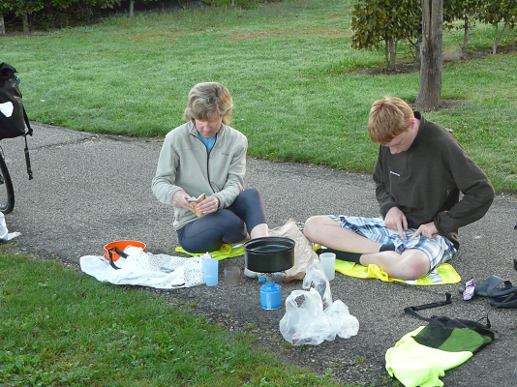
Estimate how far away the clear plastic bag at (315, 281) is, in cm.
426.2
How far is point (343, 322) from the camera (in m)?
3.93
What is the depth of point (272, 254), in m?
4.28
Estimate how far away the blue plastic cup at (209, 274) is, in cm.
466.0
